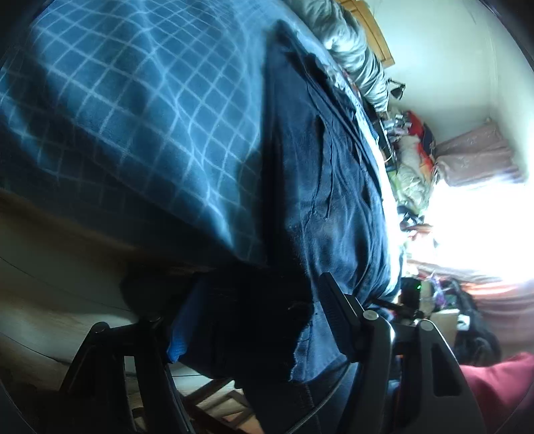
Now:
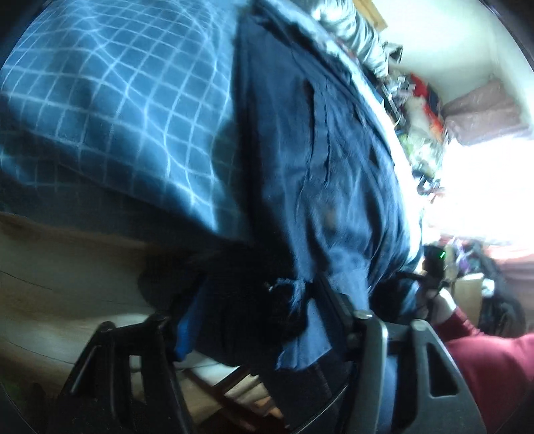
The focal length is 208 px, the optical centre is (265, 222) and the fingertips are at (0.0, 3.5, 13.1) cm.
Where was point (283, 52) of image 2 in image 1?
[300, 85]
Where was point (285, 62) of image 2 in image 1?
[301, 96]
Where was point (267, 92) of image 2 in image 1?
[288, 128]
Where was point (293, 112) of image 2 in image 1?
[306, 149]
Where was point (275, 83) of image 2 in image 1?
[293, 119]
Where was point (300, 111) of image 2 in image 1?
[311, 148]
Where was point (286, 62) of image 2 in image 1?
[302, 96]
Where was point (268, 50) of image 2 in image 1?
[289, 83]
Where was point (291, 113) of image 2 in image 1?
[305, 150]
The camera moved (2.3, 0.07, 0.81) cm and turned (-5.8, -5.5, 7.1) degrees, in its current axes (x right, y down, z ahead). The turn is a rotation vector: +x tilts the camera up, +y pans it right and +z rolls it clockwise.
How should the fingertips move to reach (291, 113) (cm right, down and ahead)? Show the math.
Same point in image 1: (305, 150)
Lens distortion: noticeable, but triangulation still works here
Without the rotation = (305, 150) rotated by (5.8, 5.5, -7.1) degrees = (317, 118)
Shift in x = 317 − 291 = 26 px
Pixels from centre = 317 − 265 = 52 px
Depth = (focal length × move right − pixels from centre × move ahead) / shift = (208 × 2.3 − 52 × 0.81) / 26 = (478.4 − 42.12) / 26 = 436.28 / 26 = 16.8 cm
Right of the camera ≈ 2.4 cm
Down from the camera ≈ -9.8 cm
Offset = (right, down, depth) − fingertips = (2.4, -9.8, 16.8) − (0.0, 3.5, 13.1) = (2.4, -13.3, 3.7) cm
If I closed now, would that point be between the fingertips? no
